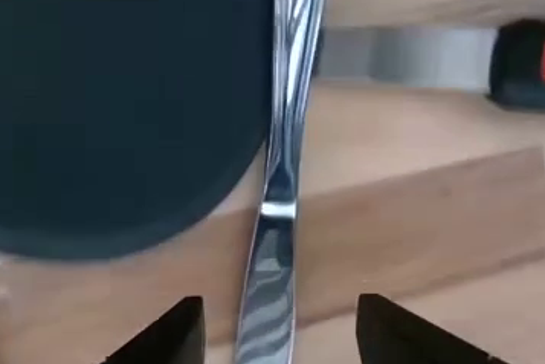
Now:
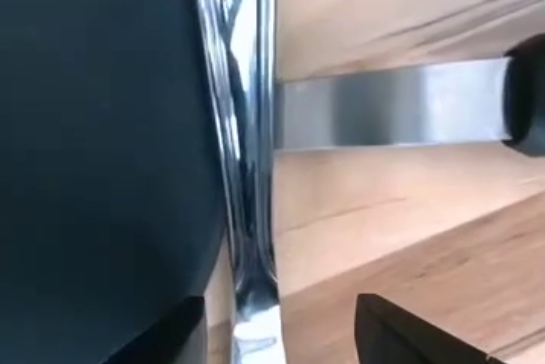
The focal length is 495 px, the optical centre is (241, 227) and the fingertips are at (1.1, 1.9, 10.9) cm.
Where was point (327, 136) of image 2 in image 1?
[365, 70]
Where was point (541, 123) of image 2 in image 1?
[511, 81]
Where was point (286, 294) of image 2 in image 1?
[305, 195]
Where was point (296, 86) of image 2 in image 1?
[336, 36]
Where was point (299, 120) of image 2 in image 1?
[340, 58]
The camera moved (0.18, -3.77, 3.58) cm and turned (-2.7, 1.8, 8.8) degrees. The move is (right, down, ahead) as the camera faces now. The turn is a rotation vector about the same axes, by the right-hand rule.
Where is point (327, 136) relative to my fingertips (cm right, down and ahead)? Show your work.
Same point in image 1: (365, 70)
Lens distortion: small
Without the rotation = (365, 70) rotated by (2.7, -1.8, -8.8) degrees = (323, 29)
Parallax in y = 29 − 136 = -107 px
Pixels from centre = 29 − 227 = -198 px
Depth = (focal length × move down − pixels from centre × move ahead) / parallax = (495 × (-3.77) − (-198) × 3.58) / (-107) = (-1866.15 − (-708.84)) / (-107) = -1157.31 / (-107) = 10.8 cm
Right of the camera = (x − centre x) × depth / focal length = (327 − 241) × 10.8 / 495 = 1.9 cm
Down from the camera = (y − centre y) × depth / focal length = (136 − 227) × 10.8 / 495 = -2.0 cm
From the fingertips = (right, down, depth) − fingertips = (1.9, -2.0, 10.8) − (1.1, 1.9, 10.9) = (0.8, -3.9, -0.1) cm
Between the fingers? no
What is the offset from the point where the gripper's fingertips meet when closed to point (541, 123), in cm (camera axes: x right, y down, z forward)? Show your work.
Same point in image 1: (511, 81)
Lens distortion: small
Without the rotation = (511, 81) rotated by (2.7, -1.8, -8.8) degrees = (468, 19)
Parallax in y = 19 − 123 = -104 px
Pixels from centre = 19 − 227 = -208 px
Depth = (focal length × move down − pixels from centre × move ahead) / parallax = (495 × (-3.77) − (-208) × 3.58) / (-104) = (-1866.15 − (-744.64)) / (-104) = -1121.51 / (-104) = 10.8 cm
Right of the camera = (x − centre x) × depth / focal length = (541 − 241) × 10.8 / 495 = 6.5 cm
Down from the camera = (y − centre y) × depth / focal length = (123 − 227) × 10.8 / 495 = -2.3 cm
From the fingertips = (right, down, depth) − fingertips = (6.5, -2.3, 10.8) − (1.1, 1.9, 10.9) = (5.4, -4.2, -0.1) cm
Between the fingers? no
